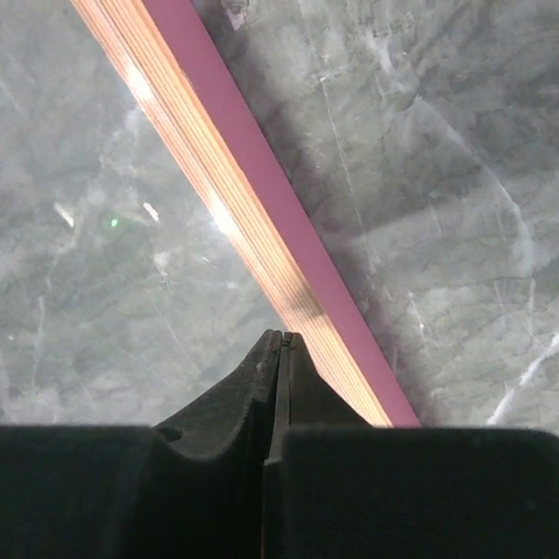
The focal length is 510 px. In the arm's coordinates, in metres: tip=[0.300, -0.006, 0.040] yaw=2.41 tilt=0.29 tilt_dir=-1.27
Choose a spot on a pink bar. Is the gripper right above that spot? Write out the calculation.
Pink bar: at (207, 82)
Going straight down, the gripper lands at: (291, 314)
Gap right in the image ~ -0.023 m
Gap up in the image ~ 0.066 m
Image right, in the arm's axes = (cos(yaw), sin(yaw)) = (cos(2.41), sin(2.41)) = (-0.744, 0.668)
Image up, in the arm's axes = (-sin(yaw), cos(yaw)) = (-0.668, -0.744)
Move = gap right * image right + gap up * image up = -0.023 * (-0.744, 0.668) + 0.066 * (-0.668, -0.744) = (-0.027, -0.064) m
New position = tip + move = (0.300, -0.006) + (-0.027, -0.064) = (0.273, -0.070) m
Length of the move = sqrt((-0.027)**2 + (-0.064)**2) = 0.069 m
Lined up (within 0.02 m)? 0.069 >= 0.02, so no
